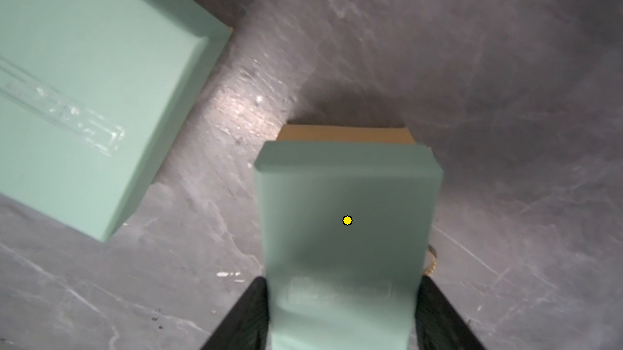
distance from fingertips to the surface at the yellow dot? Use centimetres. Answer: 3
